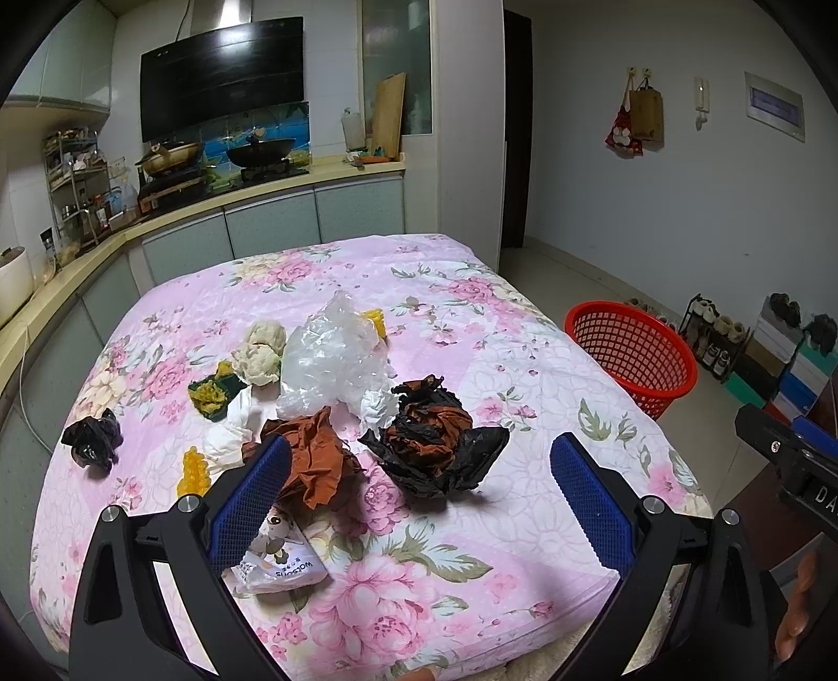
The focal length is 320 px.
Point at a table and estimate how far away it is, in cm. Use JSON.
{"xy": [524, 524], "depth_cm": 17.9}
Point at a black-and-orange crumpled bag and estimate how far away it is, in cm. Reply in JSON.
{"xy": [435, 435], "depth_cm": 18.9}
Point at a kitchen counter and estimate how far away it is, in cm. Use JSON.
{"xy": [157, 220], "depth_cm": 83.1}
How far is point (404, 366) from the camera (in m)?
0.312
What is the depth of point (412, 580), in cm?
15.3
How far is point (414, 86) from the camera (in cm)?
93.9
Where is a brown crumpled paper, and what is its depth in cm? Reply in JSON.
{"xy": [315, 456], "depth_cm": 15.6}
